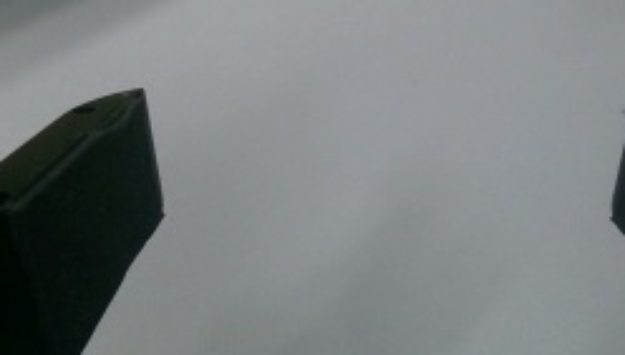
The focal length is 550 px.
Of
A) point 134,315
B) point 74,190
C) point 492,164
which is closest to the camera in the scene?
point 74,190

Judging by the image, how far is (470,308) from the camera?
170 mm

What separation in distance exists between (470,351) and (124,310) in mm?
102

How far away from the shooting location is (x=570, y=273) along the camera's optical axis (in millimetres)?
176

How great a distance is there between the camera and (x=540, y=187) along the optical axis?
19.3 centimetres

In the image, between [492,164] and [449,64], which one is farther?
[449,64]

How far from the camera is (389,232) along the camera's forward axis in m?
0.183

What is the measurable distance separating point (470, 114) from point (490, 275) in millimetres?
67

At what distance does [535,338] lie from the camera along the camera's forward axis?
0.540ft

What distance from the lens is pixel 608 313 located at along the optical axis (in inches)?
6.65

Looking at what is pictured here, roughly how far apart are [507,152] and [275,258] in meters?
0.095

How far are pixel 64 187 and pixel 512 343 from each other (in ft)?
0.450

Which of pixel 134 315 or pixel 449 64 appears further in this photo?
pixel 449 64

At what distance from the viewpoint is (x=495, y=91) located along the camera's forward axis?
8.55 inches

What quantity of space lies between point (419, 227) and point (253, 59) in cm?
9.7

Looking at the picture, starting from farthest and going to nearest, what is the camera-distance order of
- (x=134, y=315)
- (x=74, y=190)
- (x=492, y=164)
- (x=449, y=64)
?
1. (x=449, y=64)
2. (x=492, y=164)
3. (x=134, y=315)
4. (x=74, y=190)

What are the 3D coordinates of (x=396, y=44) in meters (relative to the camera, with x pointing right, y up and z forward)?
(0.037, 0.058, 0.230)

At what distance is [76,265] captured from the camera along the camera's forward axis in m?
0.079

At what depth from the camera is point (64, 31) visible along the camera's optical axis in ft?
0.750

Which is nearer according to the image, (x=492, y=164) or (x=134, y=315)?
(x=134, y=315)

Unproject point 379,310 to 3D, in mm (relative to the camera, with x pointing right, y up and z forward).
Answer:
(21, -40, 169)

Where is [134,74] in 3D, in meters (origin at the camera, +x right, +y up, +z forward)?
(-0.069, 0.041, 0.218)

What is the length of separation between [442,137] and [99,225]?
14.7cm
